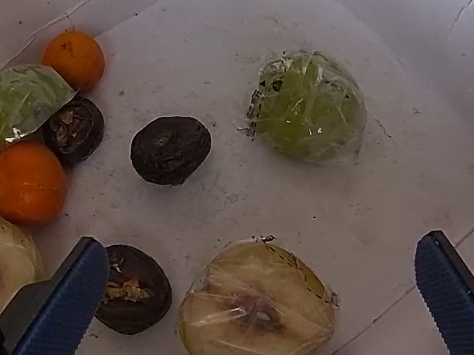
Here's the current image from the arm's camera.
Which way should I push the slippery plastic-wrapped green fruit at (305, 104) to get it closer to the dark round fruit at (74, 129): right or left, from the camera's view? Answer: Left
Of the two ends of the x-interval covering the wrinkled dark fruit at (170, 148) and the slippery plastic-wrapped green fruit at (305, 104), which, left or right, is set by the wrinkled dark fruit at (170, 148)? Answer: Left
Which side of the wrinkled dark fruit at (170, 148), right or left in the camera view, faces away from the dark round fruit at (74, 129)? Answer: Right
